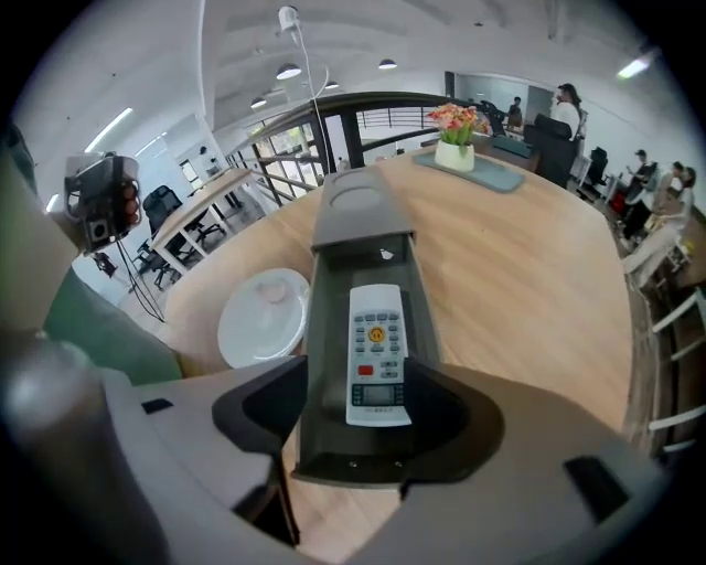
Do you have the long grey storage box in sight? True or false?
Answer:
true
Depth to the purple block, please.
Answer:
no purple block in view
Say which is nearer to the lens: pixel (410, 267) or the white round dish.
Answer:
pixel (410, 267)
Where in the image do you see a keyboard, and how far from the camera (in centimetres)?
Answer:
keyboard not visible
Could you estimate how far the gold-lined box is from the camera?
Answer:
not in view
